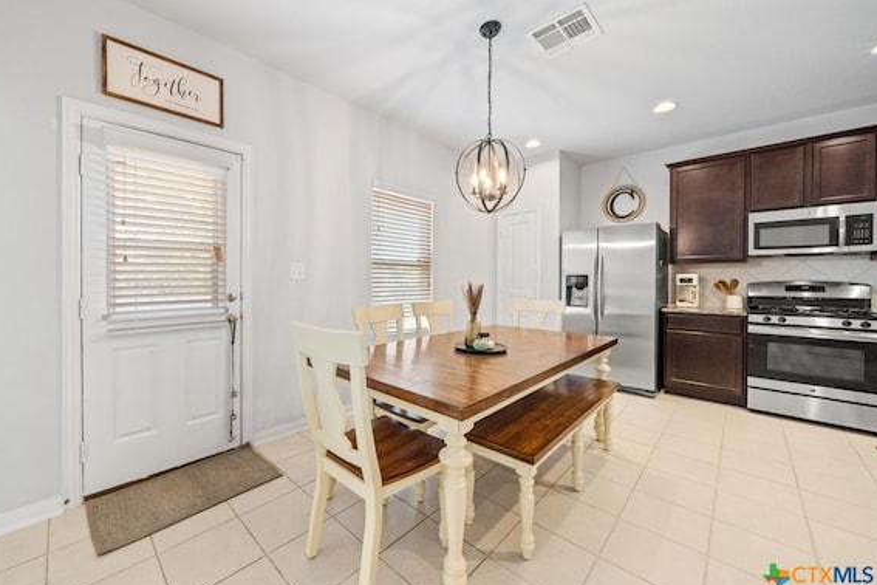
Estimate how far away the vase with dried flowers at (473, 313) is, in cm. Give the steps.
Endpoints: (474, 283), (468, 346)
Real size ≈ 35.7 cm
Size in pixels = √((474 − 468)² + (346 − 283)²) = 63 px
Focal length ≈ 360 px
Distance from the camera = focal length × real size ÷ size in pixels = 360 × 35.7 ÷ 63 = 204.0 cm
